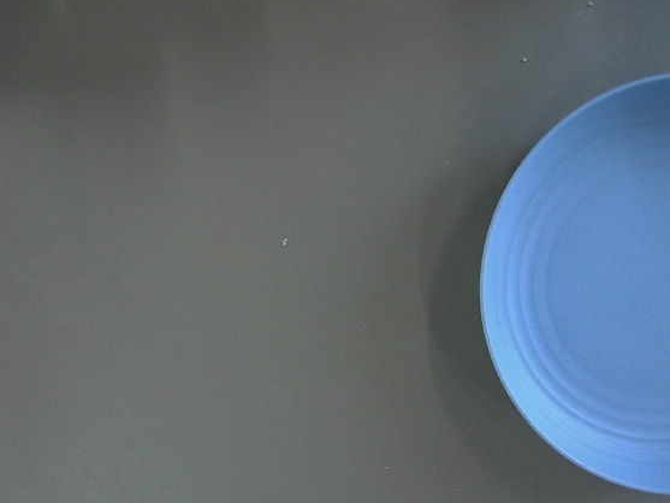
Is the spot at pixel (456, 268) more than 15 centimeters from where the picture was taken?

Yes.

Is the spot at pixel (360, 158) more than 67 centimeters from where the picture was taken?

No.

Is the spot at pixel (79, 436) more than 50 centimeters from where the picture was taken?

No.

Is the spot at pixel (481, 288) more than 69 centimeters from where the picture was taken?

No.

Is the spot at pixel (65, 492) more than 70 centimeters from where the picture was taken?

No.

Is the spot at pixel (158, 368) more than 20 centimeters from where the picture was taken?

Yes.

